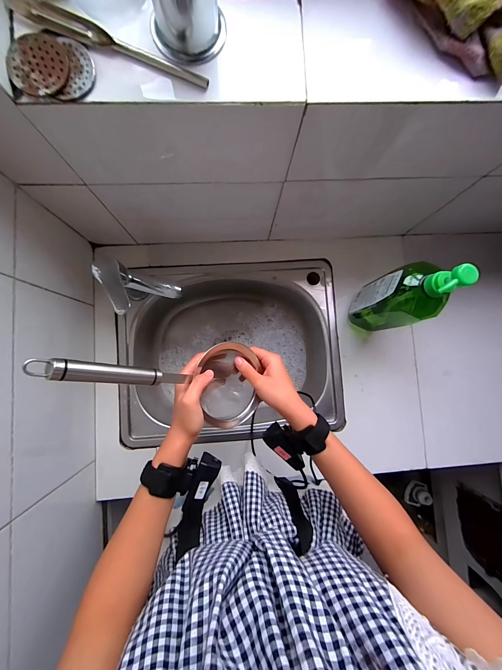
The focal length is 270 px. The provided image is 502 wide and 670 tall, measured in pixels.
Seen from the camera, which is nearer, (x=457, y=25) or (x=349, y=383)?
(x=457, y=25)

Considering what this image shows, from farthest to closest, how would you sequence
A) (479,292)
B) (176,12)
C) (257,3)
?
1. (479,292)
2. (257,3)
3. (176,12)

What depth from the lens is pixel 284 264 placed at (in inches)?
24.48

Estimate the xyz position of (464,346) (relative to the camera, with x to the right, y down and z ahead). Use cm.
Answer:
(58.8, 3.2, 73.3)

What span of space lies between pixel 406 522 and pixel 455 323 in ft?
2.084

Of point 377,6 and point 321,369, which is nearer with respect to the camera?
point 377,6

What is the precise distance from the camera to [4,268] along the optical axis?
0.360 meters

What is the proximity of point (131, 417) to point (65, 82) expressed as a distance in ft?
1.751

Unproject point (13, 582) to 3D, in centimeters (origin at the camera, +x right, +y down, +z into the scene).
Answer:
(-31.5, 32.8, 35.4)

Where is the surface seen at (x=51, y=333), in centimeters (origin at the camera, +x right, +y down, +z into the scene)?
(-33.4, -0.3, 44.7)

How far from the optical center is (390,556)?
0.992 ft

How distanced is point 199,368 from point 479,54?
46.2 centimetres

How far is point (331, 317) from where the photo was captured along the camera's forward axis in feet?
2.014

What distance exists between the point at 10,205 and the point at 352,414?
77.1 cm

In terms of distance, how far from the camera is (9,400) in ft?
1.185

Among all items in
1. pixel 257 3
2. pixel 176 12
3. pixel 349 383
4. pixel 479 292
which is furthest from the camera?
pixel 479 292

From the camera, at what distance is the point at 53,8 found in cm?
26.0

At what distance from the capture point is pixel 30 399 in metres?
0.504

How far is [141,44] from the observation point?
27.5cm

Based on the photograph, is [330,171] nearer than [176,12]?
No

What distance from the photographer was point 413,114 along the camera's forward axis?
48.8 centimetres

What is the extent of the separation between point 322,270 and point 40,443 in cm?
68.0

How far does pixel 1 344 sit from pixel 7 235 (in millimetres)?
151
